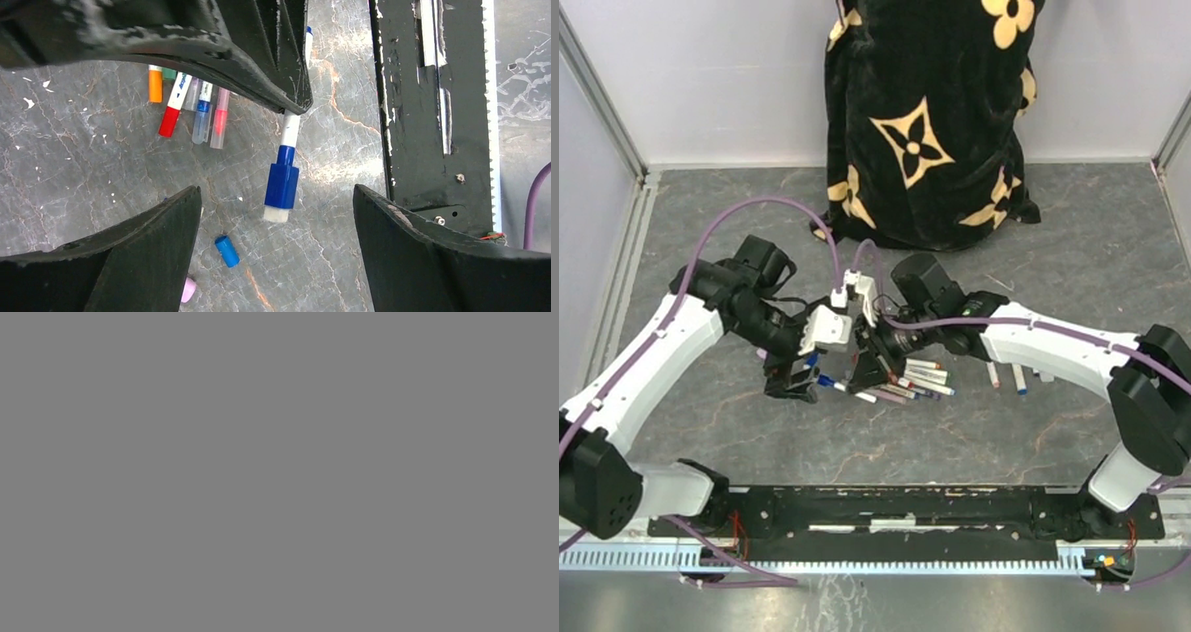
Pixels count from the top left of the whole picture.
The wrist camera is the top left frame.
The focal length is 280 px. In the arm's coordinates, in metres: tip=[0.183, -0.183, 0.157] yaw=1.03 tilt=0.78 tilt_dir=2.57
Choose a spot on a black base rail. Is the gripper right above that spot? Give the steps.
Black base rail: at (423, 97)
Going straight down, the gripper lands at: (276, 191)
Error right in the picture ≈ 0.162 m
Error up in the picture ≈ 0.066 m
Picture right, in the arm's axes = (cos(yaw), sin(yaw)) = (cos(1.03), sin(1.03)) = (0.515, 0.857)
Picture up, in the arm's axes = (-sin(yaw), cos(yaw)) = (-0.857, 0.515)
Move = error right × picture right + error up × picture up = 0.162 × (0.515, 0.857) + 0.066 × (-0.857, 0.515) = (0.027, 0.173) m
Target = tip + move = (0.183, -0.183) + (0.027, 0.173) = (0.210, -0.010) m
Distance to move = √(0.027² + 0.173²) = 0.175 m
Lined up (within 0.02 m)? 0.175 ≥ 0.02, so no
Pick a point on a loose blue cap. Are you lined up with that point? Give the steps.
Loose blue cap: at (228, 251)
Going straight down, the gripper lands at: (276, 191)
Error right in the picture ≈ -0.047 m
Error up in the picture ≈ -0.094 m
Picture right, in the arm's axes = (cos(yaw), sin(yaw)) = (cos(1.03), sin(1.03)) = (0.515, 0.857)
Picture up, in the arm's axes = (-sin(yaw), cos(yaw)) = (-0.857, 0.515)
Move = error right × picture right + error up × picture up = -0.047 × (0.515, 0.857) + (-0.094) × (-0.857, 0.515) = (0.056, -0.089) m
Target = tip + move = (0.183, -0.183) + (0.056, -0.089) = (0.239, -0.272) m
Distance to move = √(0.056² + (-0.089)²) = 0.105 m
Lined up (within 0.02 m)? 0.105 ≥ 0.02, so no
